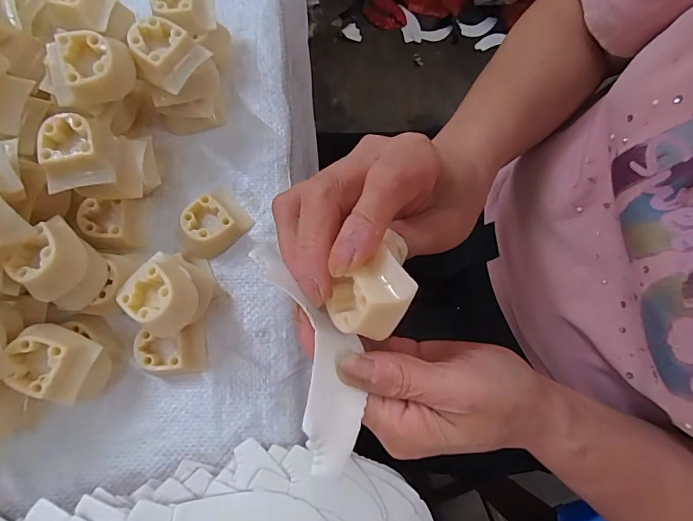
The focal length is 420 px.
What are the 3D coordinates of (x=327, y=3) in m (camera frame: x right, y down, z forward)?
(-0.052, -0.705, 1.150)

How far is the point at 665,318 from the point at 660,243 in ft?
0.12

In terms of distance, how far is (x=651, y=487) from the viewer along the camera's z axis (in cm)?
21.3

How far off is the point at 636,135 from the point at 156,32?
284 millimetres

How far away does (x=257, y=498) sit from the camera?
24.2 centimetres

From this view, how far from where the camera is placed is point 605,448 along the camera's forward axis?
0.680 ft

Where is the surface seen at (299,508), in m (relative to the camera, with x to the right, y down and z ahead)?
(-0.028, 0.145, 0.245)

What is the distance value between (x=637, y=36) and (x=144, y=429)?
1.258 ft

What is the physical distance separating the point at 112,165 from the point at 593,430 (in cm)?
29.8

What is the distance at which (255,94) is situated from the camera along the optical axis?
0.32 metres

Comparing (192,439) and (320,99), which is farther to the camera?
(320,99)

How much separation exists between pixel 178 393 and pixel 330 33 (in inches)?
44.03

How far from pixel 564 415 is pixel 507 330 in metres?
0.16

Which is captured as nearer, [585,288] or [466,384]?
[466,384]

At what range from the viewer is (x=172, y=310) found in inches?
9.37

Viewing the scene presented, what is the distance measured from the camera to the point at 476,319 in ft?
1.17

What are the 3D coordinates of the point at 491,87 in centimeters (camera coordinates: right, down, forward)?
(9.3, -11.1, 26.7)

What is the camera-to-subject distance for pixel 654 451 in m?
0.22

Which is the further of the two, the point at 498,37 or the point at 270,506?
the point at 498,37

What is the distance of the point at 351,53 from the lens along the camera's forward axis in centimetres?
113.0

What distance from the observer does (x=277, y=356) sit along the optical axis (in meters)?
0.28

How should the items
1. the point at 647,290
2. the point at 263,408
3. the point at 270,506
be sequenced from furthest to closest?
1. the point at 263,408
2. the point at 270,506
3. the point at 647,290

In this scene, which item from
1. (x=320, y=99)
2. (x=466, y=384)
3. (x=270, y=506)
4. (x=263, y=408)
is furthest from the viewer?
(x=320, y=99)
